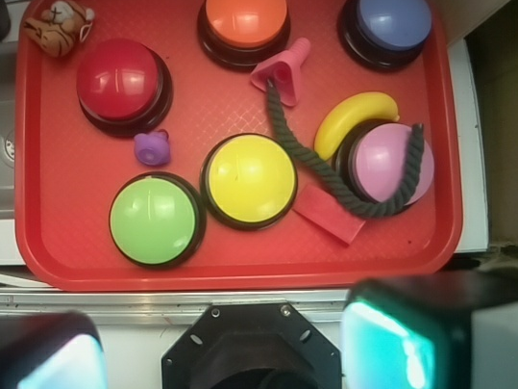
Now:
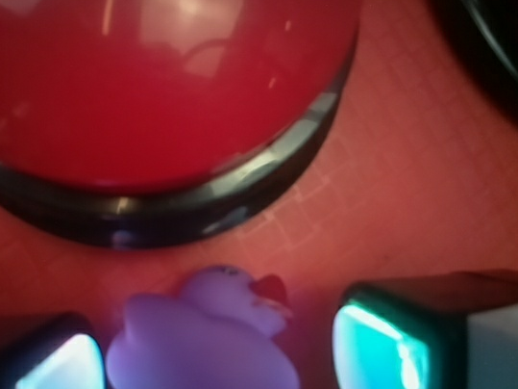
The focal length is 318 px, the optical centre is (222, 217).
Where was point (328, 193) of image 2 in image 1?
[180, 111]
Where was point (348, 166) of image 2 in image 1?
[183, 102]
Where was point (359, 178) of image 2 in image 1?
[187, 105]
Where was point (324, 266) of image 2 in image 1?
[183, 129]
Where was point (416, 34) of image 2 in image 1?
[198, 58]
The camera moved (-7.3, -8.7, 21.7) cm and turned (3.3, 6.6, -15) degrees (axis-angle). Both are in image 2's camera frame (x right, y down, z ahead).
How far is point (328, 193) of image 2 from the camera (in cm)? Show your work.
Match in image 1: (180, 111)
Lens distortion: small
With the camera's turn undone = (180, 111) rotated by (-3.3, -6.6, 15) degrees = (170, 117)
Parallax in x = 170 - 328 = -158 px
Pixels from centre = 170 - 222 = -52 px
Depth = (focal length × move right - pixels from centre × move ahead) / parallax = (318 × (-7.3) - (-52) × 21.7) / (-158) = (-2321.4 - (-1128.4)) / (-158) = -1193 / (-158) = 7.6 cm
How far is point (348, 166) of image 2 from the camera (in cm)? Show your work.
Match in image 1: (183, 102)
Lens distortion: small
With the camera's turn undone = (183, 102) rotated by (-3.3, -6.6, 15) degrees = (176, 110)
Parallax in x = 176 - 348 = -172 px
Pixels from centre = 176 - 222 = -46 px
Depth = (focal length × move right - pixels from centre × move ahead) / parallax = (318 × (-7.3) - (-46) × 21.7) / (-172) = (-2321.4 - (-998.2)) / (-172) = -1323.2 / (-172) = 7.7 cm
